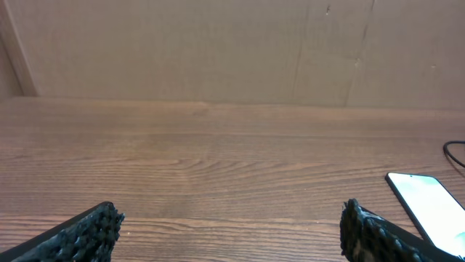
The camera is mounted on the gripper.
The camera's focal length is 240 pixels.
Compared with the fingertips, the phone sits off to the side by 271 mm to the right.
